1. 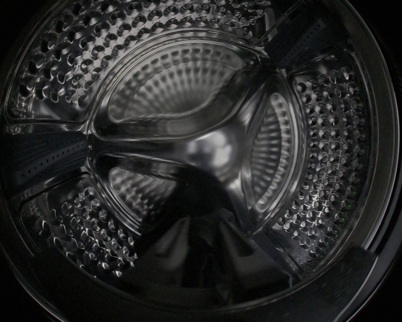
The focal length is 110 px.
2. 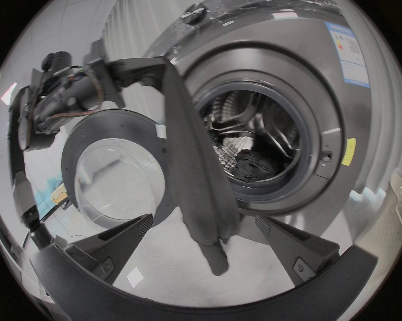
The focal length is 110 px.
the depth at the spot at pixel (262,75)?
14.5 centimetres
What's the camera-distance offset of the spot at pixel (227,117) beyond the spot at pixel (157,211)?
16.1 centimetres
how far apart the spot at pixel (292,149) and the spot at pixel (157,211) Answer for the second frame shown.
62.6 centimetres
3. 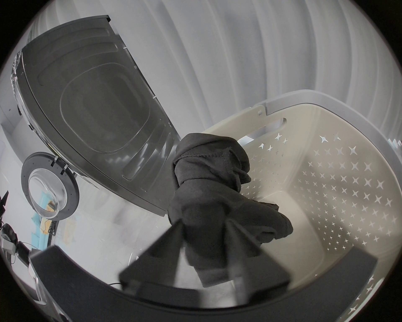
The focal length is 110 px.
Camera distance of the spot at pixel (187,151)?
10.6 centimetres
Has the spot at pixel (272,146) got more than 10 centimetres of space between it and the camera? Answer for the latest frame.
Yes
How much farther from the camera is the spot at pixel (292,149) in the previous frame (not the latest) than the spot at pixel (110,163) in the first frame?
21.7 centimetres
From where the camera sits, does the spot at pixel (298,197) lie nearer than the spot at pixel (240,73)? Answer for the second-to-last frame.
No
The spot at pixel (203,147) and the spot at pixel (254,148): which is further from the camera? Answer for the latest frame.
The spot at pixel (254,148)
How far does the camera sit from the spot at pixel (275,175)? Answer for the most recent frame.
27.9 centimetres
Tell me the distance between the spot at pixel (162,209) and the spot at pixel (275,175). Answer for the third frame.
44.9 centimetres
